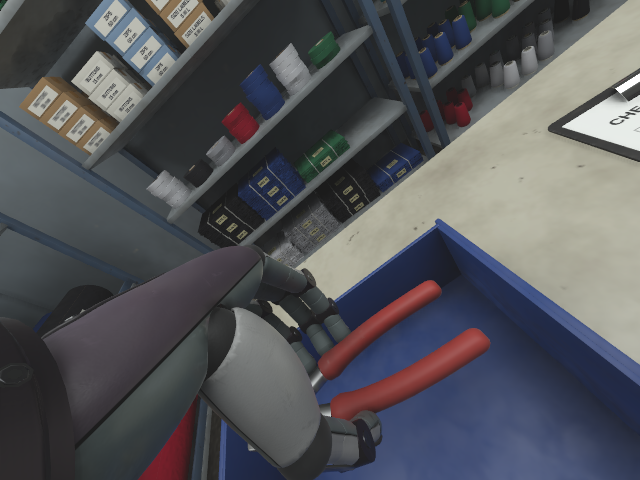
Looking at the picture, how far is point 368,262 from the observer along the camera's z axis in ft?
1.33

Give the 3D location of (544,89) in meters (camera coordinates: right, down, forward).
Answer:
(0.357, -0.240, 0.394)

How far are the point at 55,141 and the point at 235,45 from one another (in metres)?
1.06

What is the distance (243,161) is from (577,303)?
1643 mm

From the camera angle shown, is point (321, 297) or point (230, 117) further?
point (230, 117)

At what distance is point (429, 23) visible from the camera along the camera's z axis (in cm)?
145.0

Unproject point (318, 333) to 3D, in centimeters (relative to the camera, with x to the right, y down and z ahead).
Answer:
(-0.1, 7.1, 18.9)

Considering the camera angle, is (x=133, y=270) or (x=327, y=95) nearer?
(x=327, y=95)

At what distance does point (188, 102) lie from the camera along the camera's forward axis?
1.35 m

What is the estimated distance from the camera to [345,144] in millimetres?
1316

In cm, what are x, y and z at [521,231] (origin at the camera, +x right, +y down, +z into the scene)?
(23.7, -1.0, 29.1)

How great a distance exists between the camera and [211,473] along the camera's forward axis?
1.29 m

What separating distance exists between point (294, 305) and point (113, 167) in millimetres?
1756

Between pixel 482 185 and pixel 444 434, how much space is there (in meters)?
0.31

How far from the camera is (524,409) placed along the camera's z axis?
0.20 meters

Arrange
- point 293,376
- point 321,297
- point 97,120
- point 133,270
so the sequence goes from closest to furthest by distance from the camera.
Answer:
point 293,376 → point 321,297 → point 97,120 → point 133,270

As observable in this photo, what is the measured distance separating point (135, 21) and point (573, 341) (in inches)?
53.42

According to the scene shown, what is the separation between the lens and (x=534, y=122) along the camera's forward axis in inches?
14.53

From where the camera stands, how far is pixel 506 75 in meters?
1.35

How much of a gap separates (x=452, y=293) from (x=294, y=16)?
1585mm

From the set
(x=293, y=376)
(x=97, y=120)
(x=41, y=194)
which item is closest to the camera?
(x=293, y=376)

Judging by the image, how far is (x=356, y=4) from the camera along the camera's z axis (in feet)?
4.31
